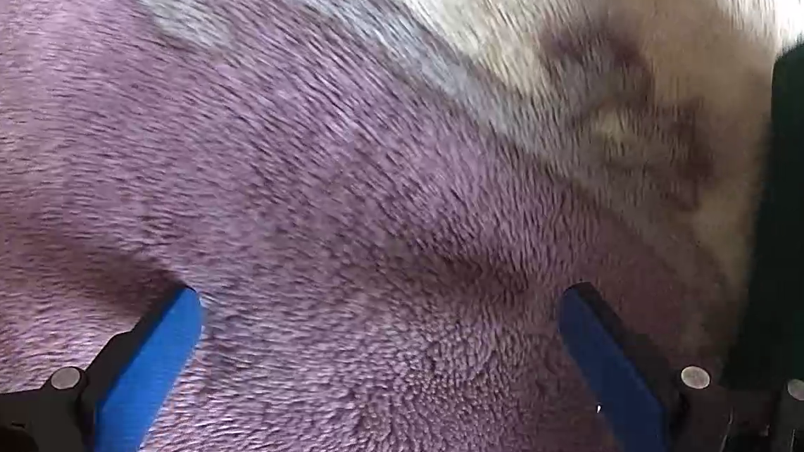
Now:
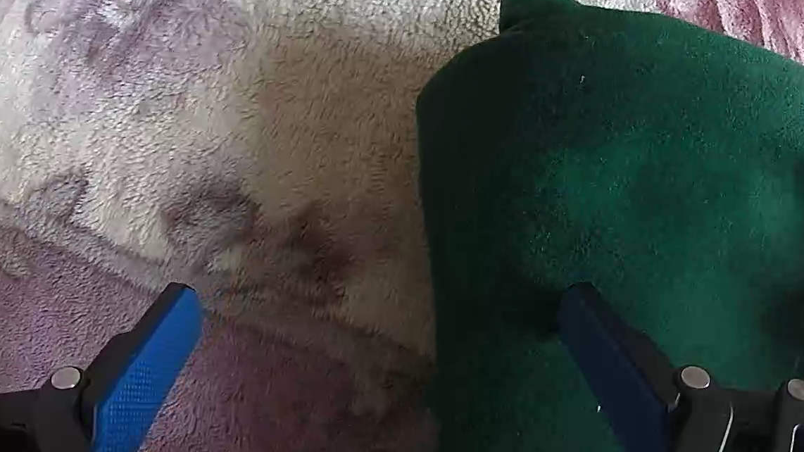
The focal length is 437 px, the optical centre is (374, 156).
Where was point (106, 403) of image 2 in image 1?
on the gripper
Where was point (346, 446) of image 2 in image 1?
hidden
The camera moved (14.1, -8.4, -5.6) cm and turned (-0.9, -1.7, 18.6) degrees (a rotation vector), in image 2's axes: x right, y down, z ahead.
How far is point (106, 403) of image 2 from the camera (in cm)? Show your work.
Match in image 1: it moves with the camera, so can't triangulate
Depth ~ 6.1 cm
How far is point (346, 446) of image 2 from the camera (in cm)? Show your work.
Match in image 1: hidden, so can't triangulate
Depth ~ 17.2 cm
